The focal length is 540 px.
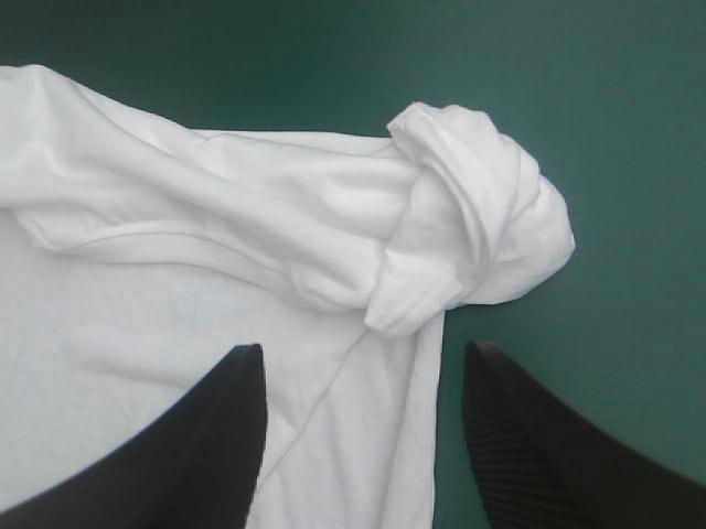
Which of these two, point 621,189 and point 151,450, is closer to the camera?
point 151,450

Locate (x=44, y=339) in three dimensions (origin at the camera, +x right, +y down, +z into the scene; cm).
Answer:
(-19.7, 6.5, 35.2)

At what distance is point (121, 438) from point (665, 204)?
340 millimetres

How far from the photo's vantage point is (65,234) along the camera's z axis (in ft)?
1.110

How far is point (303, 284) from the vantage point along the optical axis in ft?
1.052

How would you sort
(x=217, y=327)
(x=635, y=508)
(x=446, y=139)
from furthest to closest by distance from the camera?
(x=217, y=327)
(x=446, y=139)
(x=635, y=508)

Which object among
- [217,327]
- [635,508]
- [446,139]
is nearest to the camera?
[635,508]

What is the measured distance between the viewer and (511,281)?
0.950 ft

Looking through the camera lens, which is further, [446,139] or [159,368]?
[159,368]

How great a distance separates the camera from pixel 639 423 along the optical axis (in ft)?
0.933

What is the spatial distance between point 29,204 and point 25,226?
14mm

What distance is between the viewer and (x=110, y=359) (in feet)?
1.122

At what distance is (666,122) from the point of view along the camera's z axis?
293 mm

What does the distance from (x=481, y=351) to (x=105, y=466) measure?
0.232ft

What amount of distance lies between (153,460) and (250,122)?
286mm

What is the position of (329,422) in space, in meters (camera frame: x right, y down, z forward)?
(-0.013, 0.105, 0.313)

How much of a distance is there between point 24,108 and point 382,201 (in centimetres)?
23.1

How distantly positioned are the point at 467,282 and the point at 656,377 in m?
0.110

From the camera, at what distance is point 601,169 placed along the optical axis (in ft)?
0.980

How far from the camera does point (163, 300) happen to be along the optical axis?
1.109 feet

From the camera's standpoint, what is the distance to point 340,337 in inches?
12.44

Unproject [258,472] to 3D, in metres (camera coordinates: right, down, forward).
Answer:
(-0.019, 0.048, 0.113)

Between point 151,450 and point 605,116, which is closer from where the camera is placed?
point 151,450
